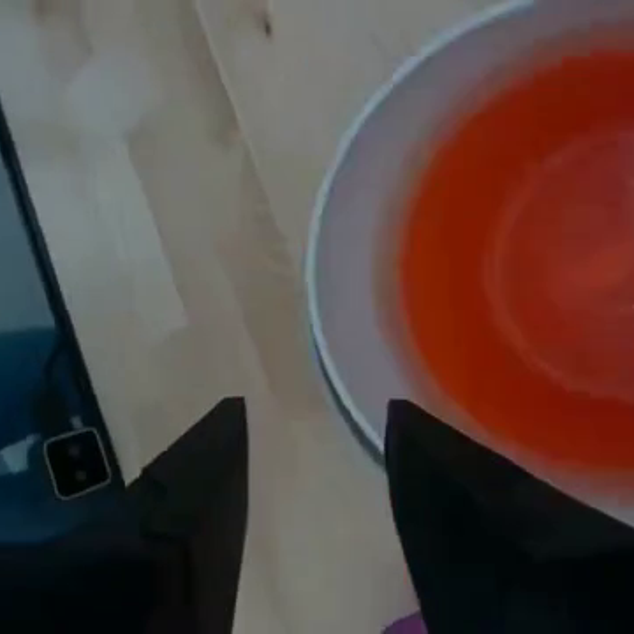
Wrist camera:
How much should the end effector move right or left, up or down, and forward or back to get to the small red-orange bowl near x=604, y=247 (cm)?
Expressed in the hand's own frame, the displacement to the small red-orange bowl near x=604, y=247 is 11.8cm to the right, 0.7cm up and 10.9cm forward.
what sideways move puts the gripper in line with the white bowl near x=367, y=229 (cm)?
Laterally, the white bowl near x=367, y=229 lies away from the gripper tips by 2.9cm to the right.
How far forward, along the gripper's axis, is the white bowl near x=367, y=229 from the tips of the jaws (cm)?
The axial distance from the jaws to the white bowl near x=367, y=229 is 10.5cm.
